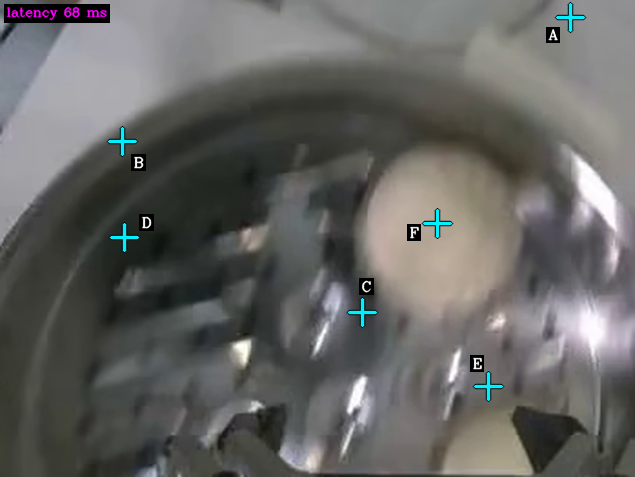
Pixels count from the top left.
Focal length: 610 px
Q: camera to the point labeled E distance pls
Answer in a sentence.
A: It's roughly 302 millimetres from the lens.
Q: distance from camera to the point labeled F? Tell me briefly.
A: Depth: 264 millimetres.
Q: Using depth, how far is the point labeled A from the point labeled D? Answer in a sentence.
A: It's about 404 millimetres.
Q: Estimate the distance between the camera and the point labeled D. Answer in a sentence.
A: It's roughly 284 millimetres from the lens.
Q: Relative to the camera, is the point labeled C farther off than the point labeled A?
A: No
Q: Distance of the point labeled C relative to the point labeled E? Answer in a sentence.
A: It comes to 77 millimetres.
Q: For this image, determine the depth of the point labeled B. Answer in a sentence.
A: The depth is 227 millimetres.
